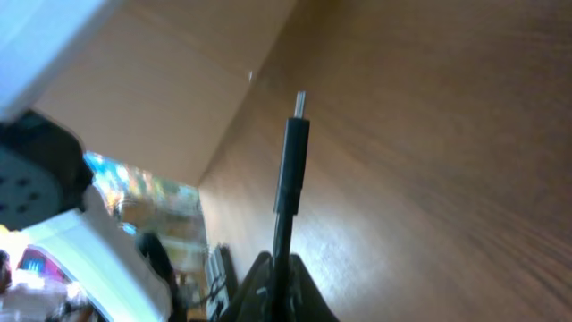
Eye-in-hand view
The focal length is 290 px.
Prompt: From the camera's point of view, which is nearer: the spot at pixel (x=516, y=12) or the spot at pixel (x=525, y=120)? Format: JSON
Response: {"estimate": "spot at pixel (x=525, y=120)"}

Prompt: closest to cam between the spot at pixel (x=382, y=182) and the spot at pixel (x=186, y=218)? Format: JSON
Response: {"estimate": "spot at pixel (x=382, y=182)"}

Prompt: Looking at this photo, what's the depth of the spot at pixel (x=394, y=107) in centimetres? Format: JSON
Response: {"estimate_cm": 36.3}

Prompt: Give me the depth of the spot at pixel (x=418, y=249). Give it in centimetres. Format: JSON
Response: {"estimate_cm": 27.7}

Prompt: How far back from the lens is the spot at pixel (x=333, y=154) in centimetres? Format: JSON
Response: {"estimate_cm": 42.7}

